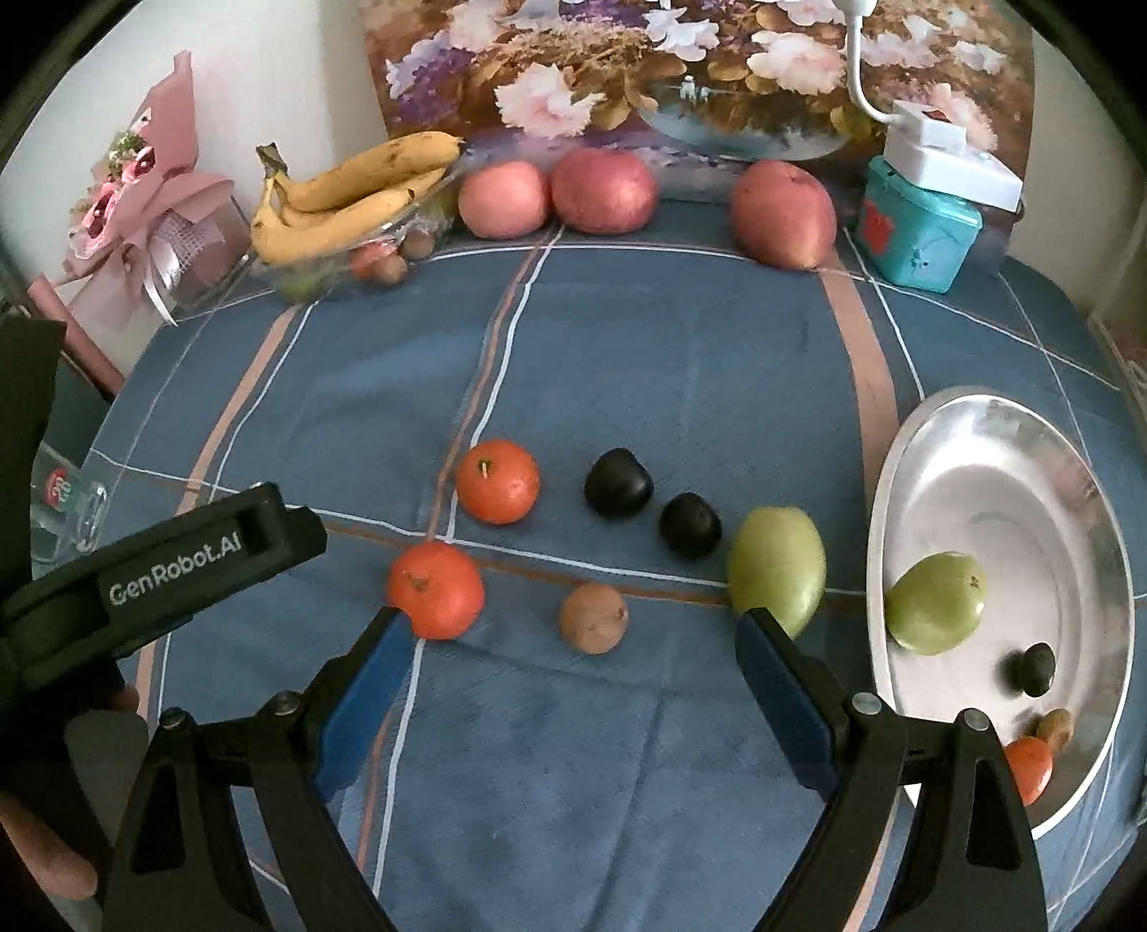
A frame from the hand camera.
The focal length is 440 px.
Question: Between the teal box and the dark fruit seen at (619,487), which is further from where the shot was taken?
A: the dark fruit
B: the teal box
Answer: B

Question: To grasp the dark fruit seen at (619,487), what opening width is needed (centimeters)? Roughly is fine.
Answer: 3 centimetres

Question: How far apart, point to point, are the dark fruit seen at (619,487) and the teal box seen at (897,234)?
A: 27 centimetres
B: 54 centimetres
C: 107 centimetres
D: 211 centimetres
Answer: A

